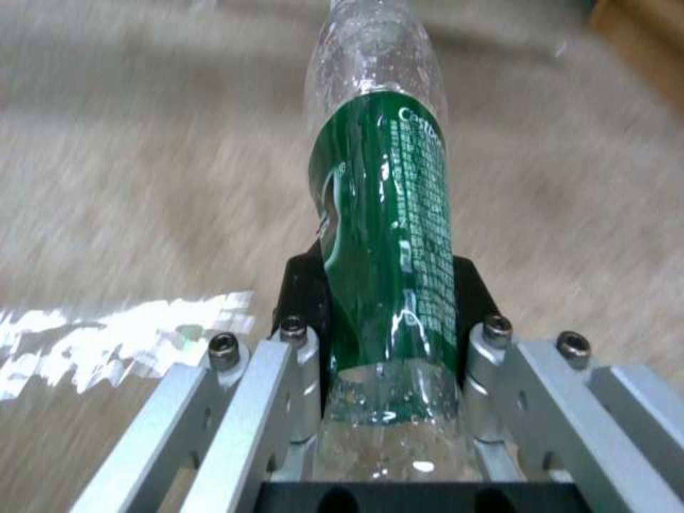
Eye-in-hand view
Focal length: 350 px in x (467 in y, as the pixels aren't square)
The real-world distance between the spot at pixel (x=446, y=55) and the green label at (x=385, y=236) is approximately 393 mm.
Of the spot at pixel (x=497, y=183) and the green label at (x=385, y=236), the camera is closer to the green label at (x=385, y=236).
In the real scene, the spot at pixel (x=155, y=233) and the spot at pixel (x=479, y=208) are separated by 242 mm, point to point.
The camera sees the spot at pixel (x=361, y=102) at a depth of 108 mm.
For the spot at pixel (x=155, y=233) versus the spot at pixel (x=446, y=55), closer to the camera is the spot at pixel (x=155, y=233).
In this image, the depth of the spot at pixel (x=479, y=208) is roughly 288 mm.
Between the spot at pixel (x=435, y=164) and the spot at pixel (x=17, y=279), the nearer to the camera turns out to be the spot at pixel (x=435, y=164).
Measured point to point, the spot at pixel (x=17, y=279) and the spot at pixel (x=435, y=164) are 219 mm apart.
